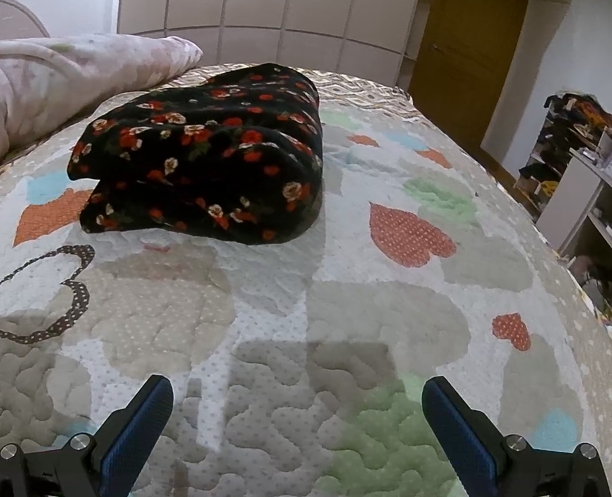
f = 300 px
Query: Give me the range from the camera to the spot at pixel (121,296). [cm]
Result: 17
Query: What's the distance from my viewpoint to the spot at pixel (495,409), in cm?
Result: 15
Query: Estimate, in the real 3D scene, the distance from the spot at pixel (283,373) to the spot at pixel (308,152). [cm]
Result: 16
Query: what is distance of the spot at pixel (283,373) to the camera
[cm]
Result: 15
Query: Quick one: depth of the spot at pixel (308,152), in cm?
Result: 22
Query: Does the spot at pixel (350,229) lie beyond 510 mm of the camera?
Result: no
